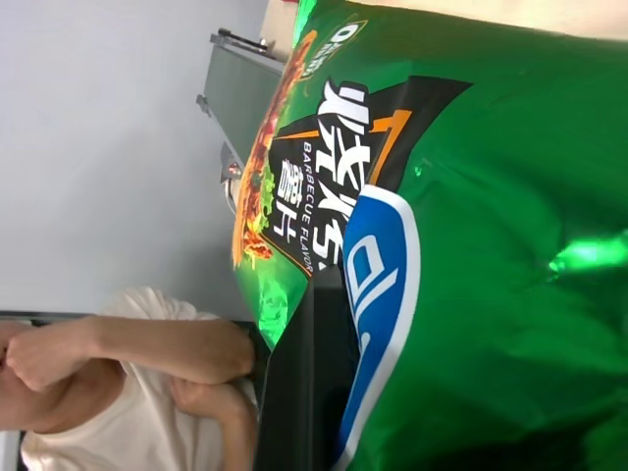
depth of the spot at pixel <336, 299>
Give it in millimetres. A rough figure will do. 75
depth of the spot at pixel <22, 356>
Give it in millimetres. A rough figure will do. 531
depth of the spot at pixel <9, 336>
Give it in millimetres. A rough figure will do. 553
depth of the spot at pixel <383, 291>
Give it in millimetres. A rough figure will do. 63
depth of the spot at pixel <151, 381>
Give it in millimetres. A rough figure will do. 641
